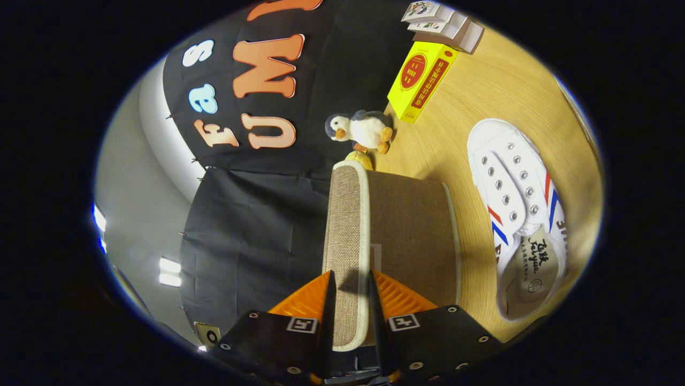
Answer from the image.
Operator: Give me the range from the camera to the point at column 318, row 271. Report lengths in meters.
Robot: about 1.017 meters
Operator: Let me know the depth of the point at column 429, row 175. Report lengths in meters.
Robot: about 0.308 meters
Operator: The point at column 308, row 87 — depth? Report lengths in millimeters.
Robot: about 594 millimeters
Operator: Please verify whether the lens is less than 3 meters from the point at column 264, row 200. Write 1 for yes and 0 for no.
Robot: 1
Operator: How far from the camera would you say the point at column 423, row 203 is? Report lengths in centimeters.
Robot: about 21.9 centimeters
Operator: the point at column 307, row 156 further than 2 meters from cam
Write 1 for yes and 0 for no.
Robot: 0
